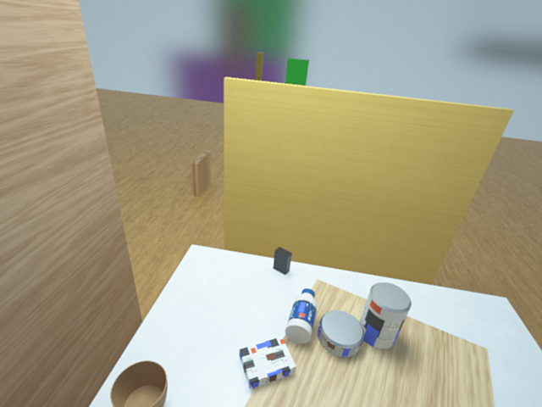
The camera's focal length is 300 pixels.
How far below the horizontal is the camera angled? 30 degrees
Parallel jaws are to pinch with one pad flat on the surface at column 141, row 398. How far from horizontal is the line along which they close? 90 degrees
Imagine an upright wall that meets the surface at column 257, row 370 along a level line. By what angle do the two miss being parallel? 90 degrees
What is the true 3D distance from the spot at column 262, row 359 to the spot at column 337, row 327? 15 cm
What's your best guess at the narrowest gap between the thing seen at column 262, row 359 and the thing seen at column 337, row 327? 7 cm
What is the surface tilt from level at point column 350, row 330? 0 degrees
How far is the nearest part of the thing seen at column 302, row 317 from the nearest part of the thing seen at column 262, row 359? 1 cm
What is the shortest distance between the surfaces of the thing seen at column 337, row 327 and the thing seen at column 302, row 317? 1 cm
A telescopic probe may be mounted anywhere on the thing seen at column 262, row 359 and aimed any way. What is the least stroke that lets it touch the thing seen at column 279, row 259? 18 cm
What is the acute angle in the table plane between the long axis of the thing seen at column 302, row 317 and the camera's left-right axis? 73 degrees
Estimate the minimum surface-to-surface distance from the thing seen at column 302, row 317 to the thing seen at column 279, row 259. 8 cm
